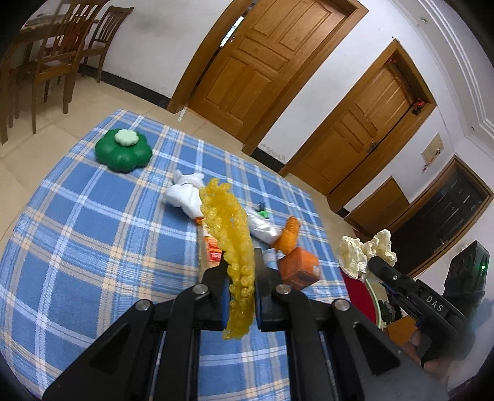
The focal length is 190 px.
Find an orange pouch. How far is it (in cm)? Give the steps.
Position in the image: (289, 234)
Edge pixels: (280, 251), (299, 221)
Size in the image = √((299 - 280)² + (251 - 221)²) = 36 px
Actual size ≈ 5.2 cm
Depth = focal length · actual size / size in the image = 190 · 5.2 / 36 = 27.4 cm
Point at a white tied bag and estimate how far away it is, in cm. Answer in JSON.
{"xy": [185, 197], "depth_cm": 22.5}
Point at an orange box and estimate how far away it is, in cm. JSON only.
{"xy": [298, 268], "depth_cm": 23.7}
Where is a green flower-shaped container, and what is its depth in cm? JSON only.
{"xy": [123, 150], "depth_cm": 22.5}
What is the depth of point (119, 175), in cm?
22.7
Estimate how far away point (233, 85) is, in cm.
168.8
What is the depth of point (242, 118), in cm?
188.3
